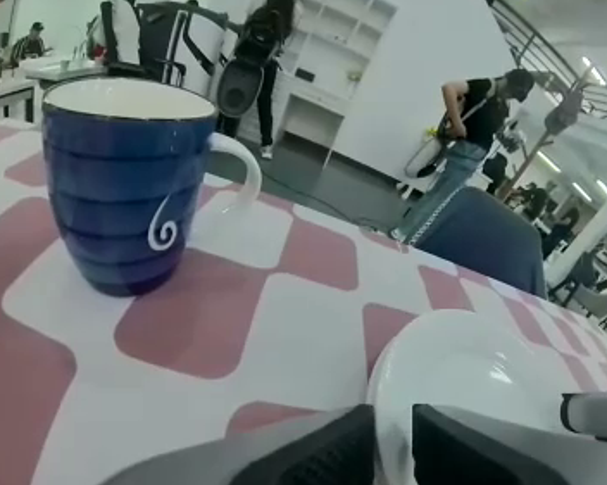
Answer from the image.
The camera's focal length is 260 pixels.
please estimate depth for the spot at <483, 113> 4.5 ft
How much farther from the camera is the spot at <306, 83> than the spot at <207, 363>? 7.9 ft
Could you check if the spot at <509, 244> is closer to the camera than 0.9 ft? True or false? false
hey which is further back, the spot at <337, 68> or the spot at <545, 106> the spot at <545, 106>
In the actual world, the spot at <483, 113> is how far from the spot at <306, 83>? 5.8 ft
Checking: how far is the spot at <599, 427> from my camera right now? 0.2 ft
Calculate the distance from the spot at <545, 106> to the spot at <207, 363>. 21.3 ft
